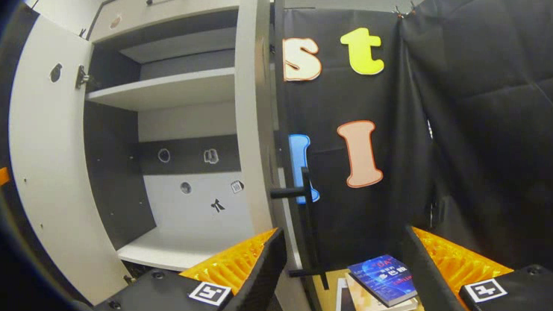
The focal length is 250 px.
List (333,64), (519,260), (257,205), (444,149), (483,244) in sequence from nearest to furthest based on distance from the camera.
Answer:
(257,205)
(519,260)
(483,244)
(444,149)
(333,64)

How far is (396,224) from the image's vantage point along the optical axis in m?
0.894

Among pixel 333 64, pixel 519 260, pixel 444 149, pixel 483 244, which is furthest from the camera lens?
pixel 333 64

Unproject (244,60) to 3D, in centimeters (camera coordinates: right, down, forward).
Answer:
(-2.7, -7.7, 16.5)

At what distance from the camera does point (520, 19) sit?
0.294 metres

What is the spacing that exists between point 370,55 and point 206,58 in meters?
0.713

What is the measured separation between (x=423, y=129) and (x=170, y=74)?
35.06 inches

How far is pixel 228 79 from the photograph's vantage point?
392mm

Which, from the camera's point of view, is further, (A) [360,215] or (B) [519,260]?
(A) [360,215]

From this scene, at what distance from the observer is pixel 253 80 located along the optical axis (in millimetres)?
164

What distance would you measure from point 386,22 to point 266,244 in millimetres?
1209

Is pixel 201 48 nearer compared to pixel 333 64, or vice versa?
pixel 201 48

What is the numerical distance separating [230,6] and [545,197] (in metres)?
0.898

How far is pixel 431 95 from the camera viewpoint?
0.744 meters

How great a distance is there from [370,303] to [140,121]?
2.632 ft

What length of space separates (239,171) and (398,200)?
2.206 ft

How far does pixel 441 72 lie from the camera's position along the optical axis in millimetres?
670

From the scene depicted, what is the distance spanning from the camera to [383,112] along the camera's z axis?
0.892m

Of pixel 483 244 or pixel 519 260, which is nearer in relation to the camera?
pixel 519 260

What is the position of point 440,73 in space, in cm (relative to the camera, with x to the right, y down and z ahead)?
(57.8, -33.5, 67.5)

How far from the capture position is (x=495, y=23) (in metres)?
0.390

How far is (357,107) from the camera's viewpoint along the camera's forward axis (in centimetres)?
89.0

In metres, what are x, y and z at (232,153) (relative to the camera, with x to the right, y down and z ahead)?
(-0.110, -0.004, 0.594)
